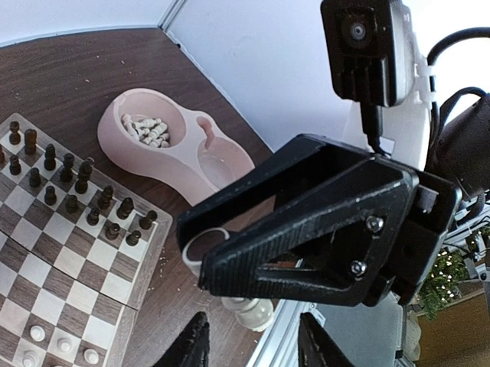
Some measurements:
(1) Operator question: is the pink double bowl at column 193, row 157 to the gripper's left in this view? (Y/N)
Solution: Y
(2) Quick check: fingertips to the pink double bowl at column 193, row 157, along the approach axis, how far?
Solution: 32 centimetres
